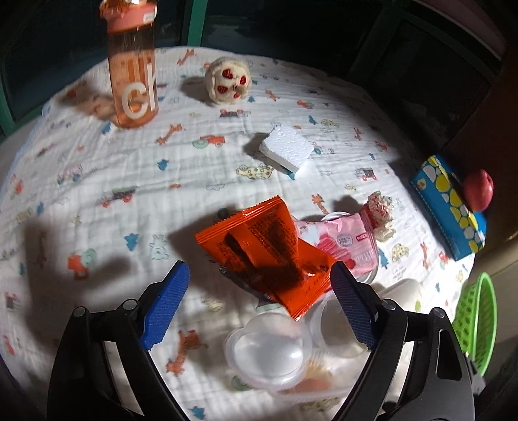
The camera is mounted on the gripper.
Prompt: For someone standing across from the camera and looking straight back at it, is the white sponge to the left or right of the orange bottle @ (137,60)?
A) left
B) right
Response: A

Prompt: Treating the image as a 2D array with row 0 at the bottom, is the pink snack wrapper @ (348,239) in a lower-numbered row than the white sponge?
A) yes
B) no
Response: A

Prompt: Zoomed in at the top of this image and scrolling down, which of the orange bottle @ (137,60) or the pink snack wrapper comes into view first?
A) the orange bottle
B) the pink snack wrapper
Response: A

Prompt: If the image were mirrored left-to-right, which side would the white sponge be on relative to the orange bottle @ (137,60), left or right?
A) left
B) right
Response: A

